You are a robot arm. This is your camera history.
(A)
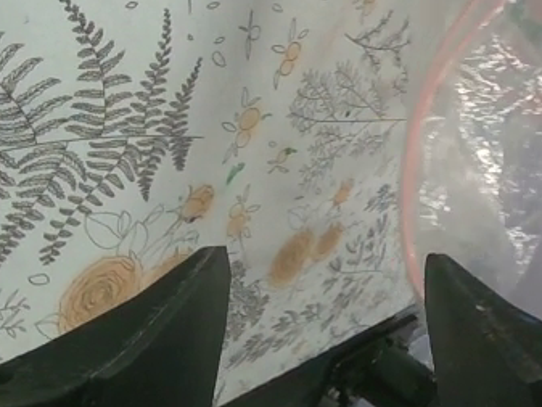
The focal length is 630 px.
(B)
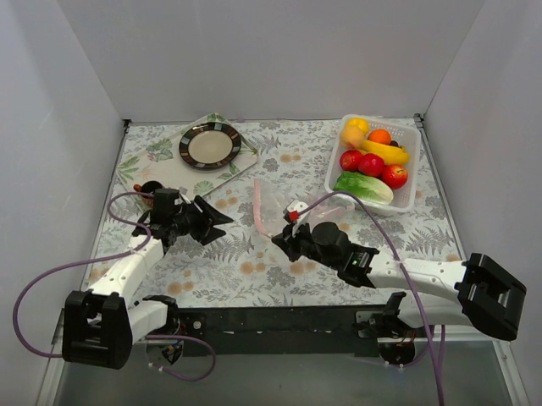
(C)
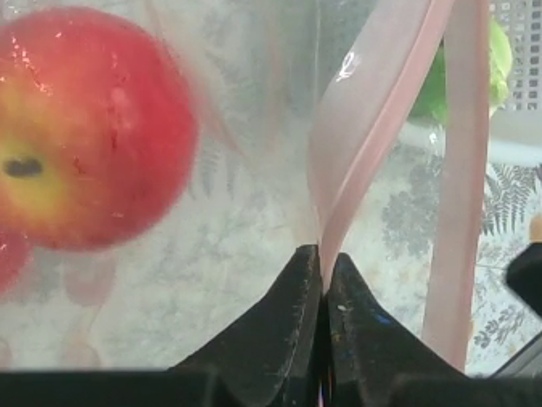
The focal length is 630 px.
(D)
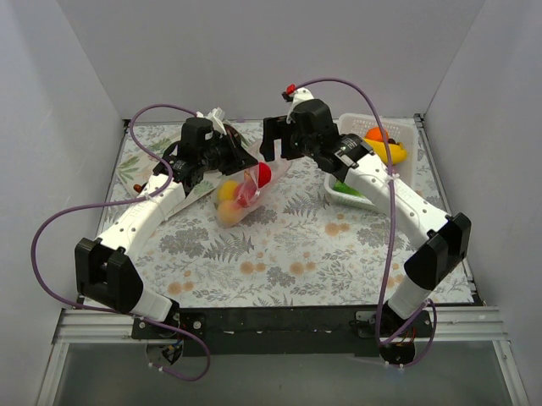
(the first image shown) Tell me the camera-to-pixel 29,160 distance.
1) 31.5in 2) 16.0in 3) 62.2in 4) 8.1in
4
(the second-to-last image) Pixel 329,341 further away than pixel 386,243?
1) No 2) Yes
1
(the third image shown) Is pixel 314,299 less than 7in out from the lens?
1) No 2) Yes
2
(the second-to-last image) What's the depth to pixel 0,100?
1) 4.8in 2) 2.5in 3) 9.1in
3
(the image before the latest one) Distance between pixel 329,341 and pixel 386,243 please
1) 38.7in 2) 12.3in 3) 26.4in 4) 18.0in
4
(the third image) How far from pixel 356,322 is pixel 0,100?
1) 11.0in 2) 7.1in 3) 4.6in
2
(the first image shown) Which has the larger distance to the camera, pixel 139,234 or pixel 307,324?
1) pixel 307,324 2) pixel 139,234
1
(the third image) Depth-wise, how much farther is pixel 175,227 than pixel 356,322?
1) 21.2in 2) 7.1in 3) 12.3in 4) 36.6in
3
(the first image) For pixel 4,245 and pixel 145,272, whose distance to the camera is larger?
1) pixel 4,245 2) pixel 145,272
2
